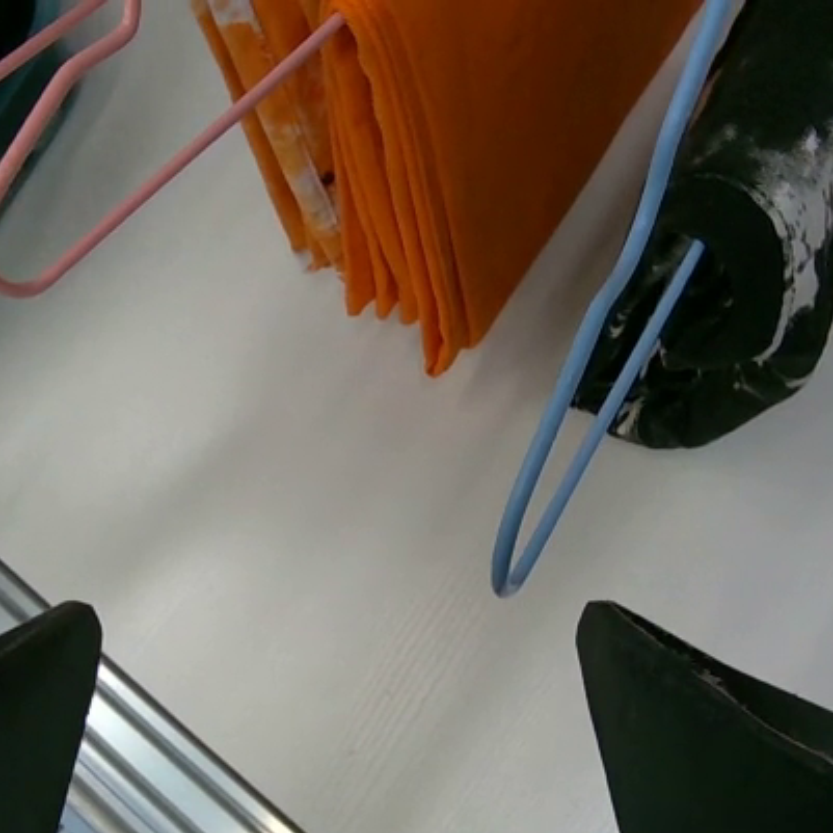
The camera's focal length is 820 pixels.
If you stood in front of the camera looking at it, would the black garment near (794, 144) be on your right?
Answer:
no
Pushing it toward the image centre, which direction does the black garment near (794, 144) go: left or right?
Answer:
left
